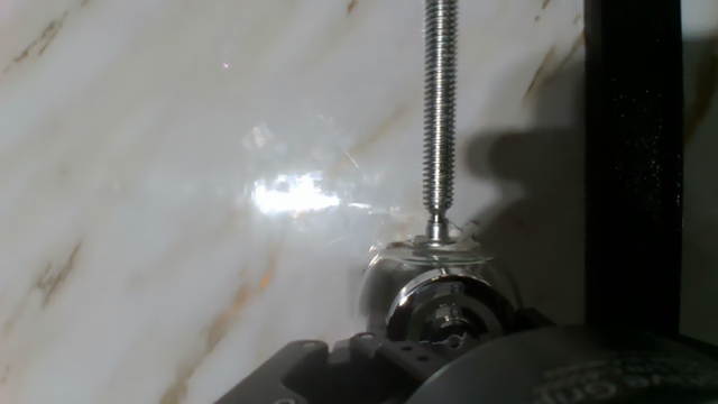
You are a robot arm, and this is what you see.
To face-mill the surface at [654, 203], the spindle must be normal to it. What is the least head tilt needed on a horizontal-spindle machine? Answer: 86°
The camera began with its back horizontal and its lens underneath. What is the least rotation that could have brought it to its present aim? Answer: 3°
